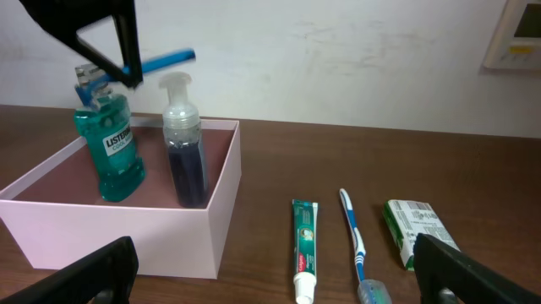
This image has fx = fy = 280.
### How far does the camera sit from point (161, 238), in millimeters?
I'd estimate 246 mm.

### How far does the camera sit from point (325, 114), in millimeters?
I'd estimate 614 mm.

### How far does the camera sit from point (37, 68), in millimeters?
I'd estimate 648 mm.

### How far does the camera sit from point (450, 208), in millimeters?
I'd estimate 379 mm.

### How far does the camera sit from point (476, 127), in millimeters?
I'd estimate 588 mm.

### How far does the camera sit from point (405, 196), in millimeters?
I'd estimate 400 mm.

